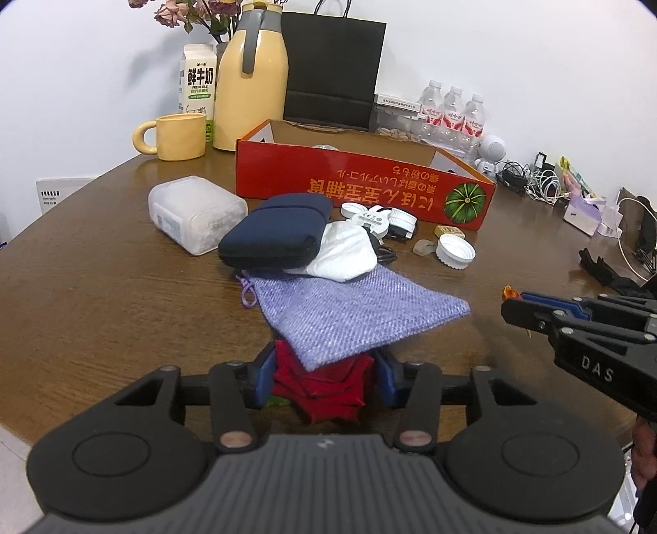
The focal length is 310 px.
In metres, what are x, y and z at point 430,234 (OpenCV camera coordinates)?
(0.122, -0.046, 0.342)

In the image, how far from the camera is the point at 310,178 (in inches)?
13.24

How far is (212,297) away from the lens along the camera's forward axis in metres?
0.20

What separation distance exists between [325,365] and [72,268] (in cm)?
23.8

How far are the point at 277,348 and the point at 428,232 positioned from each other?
0.27 metres

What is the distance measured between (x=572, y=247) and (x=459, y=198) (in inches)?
12.14

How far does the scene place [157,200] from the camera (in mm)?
238

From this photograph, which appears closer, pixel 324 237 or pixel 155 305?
pixel 155 305

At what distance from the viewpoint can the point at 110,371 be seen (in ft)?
0.45

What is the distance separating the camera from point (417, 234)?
0.34 metres

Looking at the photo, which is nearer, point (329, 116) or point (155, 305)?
point (155, 305)

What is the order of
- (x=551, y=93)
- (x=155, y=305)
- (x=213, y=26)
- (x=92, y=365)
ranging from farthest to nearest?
(x=551, y=93), (x=213, y=26), (x=155, y=305), (x=92, y=365)

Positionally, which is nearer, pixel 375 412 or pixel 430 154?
pixel 375 412

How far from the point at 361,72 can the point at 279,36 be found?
20.3 cm

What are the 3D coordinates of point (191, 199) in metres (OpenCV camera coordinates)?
(-0.116, -0.065, 0.240)

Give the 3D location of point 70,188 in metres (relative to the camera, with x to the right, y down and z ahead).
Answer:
(-0.931, -0.312, 0.792)

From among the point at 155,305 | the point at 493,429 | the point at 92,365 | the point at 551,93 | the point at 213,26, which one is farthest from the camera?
the point at 551,93

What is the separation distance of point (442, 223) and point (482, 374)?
31.9 centimetres

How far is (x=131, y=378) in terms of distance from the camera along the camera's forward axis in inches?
5.42

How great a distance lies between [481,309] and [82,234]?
39.3 centimetres

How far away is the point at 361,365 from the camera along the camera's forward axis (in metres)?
0.13

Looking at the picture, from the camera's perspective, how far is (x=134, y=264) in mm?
219

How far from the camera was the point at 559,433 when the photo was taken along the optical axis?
0.159 ft
